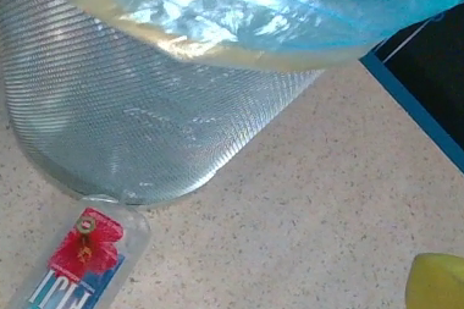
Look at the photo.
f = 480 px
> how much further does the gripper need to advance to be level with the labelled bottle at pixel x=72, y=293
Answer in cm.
14.8 cm
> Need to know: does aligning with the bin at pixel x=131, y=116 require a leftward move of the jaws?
yep
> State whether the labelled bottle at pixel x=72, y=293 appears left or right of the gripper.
left
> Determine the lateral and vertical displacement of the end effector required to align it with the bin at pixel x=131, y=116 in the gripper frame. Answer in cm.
3.7 cm left, 5.3 cm down
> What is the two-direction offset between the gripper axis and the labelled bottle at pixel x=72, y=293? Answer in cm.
8.1 cm left, 17.6 cm down
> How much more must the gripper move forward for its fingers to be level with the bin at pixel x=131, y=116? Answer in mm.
162 mm
